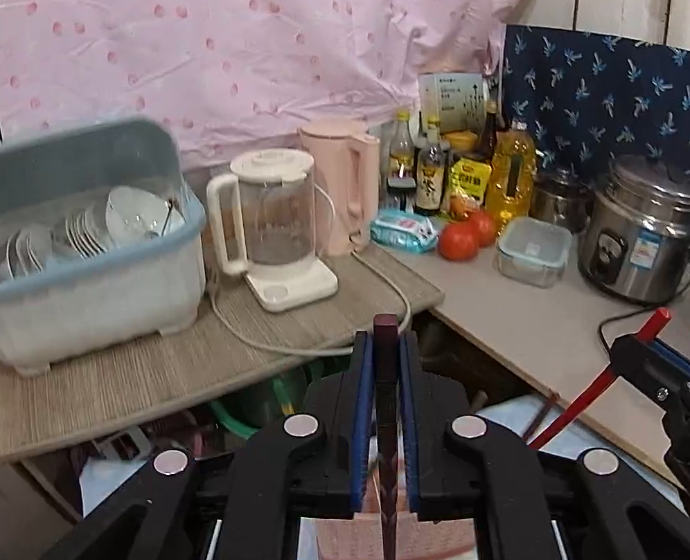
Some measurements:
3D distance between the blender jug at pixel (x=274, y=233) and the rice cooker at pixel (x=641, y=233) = 66 cm.
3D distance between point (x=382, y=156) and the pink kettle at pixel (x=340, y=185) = 35 cm.
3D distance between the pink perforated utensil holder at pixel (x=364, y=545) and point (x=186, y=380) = 33 cm.
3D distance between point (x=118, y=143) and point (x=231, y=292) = 32 cm.
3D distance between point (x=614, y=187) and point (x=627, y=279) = 18 cm.
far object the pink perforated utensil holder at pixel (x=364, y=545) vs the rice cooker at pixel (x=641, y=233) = The rice cooker.
